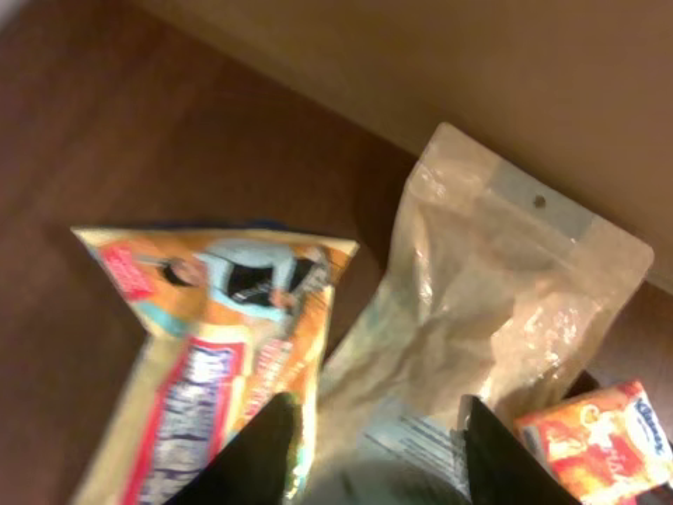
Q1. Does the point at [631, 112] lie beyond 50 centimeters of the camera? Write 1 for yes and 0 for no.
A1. 0

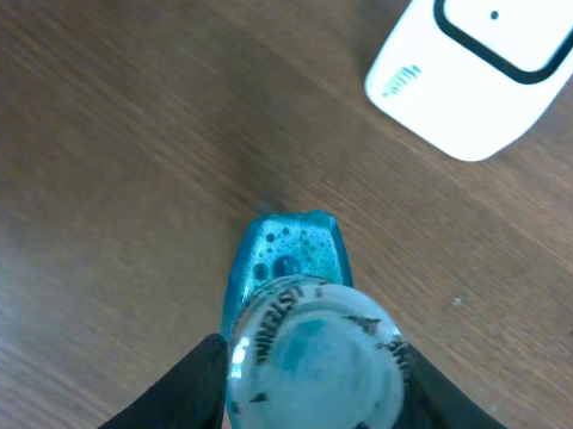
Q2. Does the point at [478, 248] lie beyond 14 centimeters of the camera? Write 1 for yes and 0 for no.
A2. 1

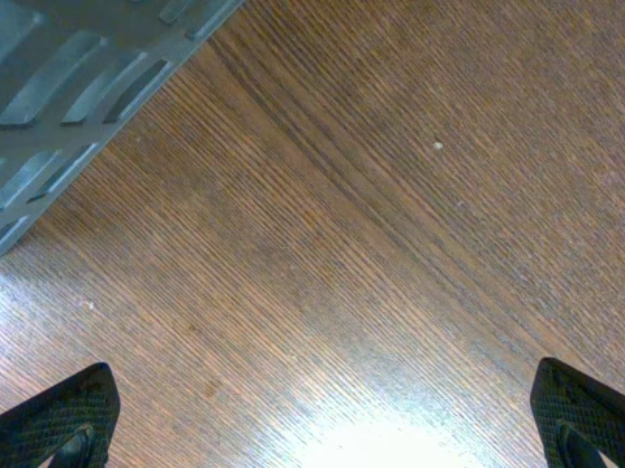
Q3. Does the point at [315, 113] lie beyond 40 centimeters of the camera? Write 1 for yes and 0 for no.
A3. 0

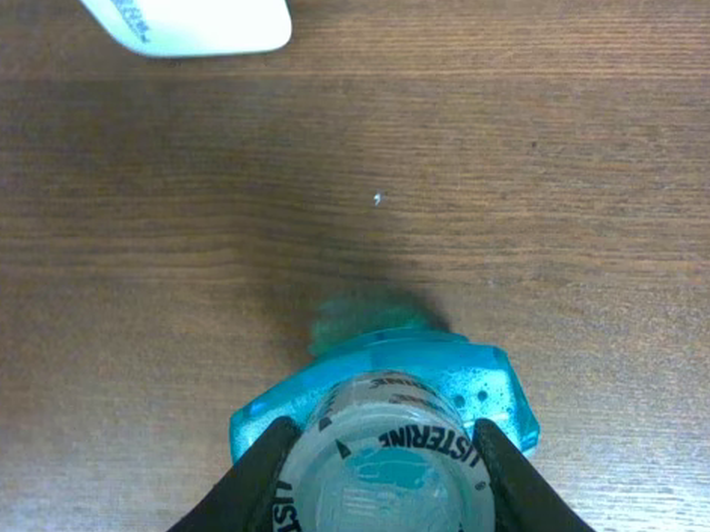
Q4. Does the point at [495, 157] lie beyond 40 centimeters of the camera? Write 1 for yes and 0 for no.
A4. 0

